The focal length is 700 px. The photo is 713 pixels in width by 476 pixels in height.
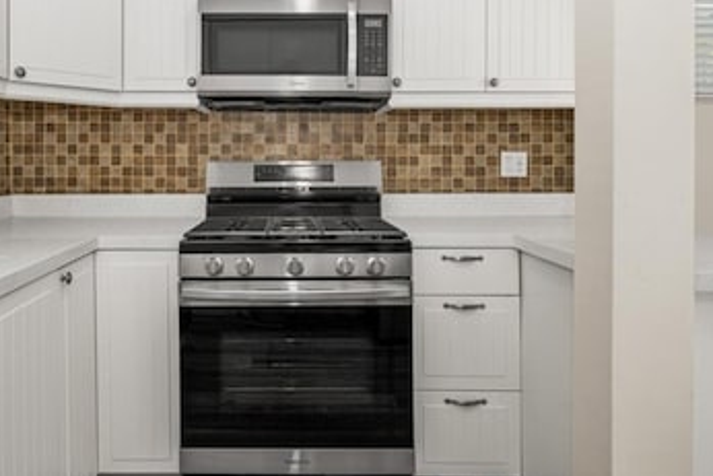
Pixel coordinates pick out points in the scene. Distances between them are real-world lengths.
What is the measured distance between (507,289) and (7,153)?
6.56ft

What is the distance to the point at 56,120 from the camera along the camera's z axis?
272 centimetres

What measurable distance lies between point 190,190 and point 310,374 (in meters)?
1.00

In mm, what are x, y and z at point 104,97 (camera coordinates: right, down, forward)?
(-918, -508, 2416)

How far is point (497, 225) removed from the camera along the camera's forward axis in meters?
2.66

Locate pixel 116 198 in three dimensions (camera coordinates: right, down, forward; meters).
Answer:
(-0.98, -0.16, 2.76)

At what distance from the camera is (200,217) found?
2.80 meters

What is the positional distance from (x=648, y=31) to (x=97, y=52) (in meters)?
1.78

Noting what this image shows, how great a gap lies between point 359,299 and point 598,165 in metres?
0.89

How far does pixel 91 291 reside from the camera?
7.16ft

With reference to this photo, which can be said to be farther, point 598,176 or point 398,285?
point 398,285

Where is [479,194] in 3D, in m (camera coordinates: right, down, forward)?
(0.49, -0.19, 2.94)

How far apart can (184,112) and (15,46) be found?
2.53ft

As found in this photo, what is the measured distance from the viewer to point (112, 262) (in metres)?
2.23

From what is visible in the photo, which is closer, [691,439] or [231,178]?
[691,439]

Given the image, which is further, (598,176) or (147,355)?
(147,355)

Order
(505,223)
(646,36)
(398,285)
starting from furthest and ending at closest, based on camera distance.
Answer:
1. (505,223)
2. (398,285)
3. (646,36)

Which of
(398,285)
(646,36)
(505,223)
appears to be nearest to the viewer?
(646,36)

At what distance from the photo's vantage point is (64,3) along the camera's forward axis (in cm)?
224

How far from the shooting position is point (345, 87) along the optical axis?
244cm

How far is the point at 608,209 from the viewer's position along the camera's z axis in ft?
5.01

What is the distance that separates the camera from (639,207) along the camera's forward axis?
1.51 metres

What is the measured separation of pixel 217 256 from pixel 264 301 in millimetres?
203
